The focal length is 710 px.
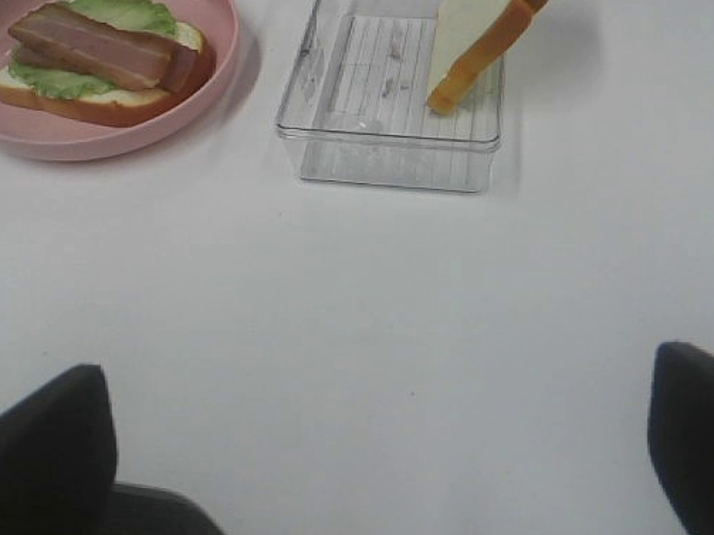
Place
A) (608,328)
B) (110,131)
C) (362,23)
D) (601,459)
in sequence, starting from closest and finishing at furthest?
(601,459)
(608,328)
(110,131)
(362,23)

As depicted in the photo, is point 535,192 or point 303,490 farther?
point 535,192

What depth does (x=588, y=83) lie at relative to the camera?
0.480 meters

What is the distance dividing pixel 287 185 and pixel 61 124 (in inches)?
6.54

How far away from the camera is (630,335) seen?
0.371m

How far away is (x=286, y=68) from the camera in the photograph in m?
0.510

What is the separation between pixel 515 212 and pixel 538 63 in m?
0.139

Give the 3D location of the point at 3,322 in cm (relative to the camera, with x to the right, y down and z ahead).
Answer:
(-19.6, 3.0, 40.4)

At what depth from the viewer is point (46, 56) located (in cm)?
48.2

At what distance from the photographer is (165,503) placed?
341mm

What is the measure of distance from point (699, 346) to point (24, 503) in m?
0.346

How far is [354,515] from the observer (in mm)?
331

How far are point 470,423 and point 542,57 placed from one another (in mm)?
281

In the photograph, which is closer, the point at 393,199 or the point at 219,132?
the point at 393,199

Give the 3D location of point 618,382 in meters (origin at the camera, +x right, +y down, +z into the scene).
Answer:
(0.130, 0.057, 0.357)

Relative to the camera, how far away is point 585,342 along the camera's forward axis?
0.371 metres

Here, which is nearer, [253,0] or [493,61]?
[493,61]

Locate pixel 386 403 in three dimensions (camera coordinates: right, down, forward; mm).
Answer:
(15, 68, 360)

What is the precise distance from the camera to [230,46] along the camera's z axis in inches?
19.47

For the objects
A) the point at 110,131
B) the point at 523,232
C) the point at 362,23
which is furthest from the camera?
the point at 362,23

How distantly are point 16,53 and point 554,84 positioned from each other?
0.373 m

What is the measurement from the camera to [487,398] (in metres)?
0.357

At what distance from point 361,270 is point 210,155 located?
0.138 meters
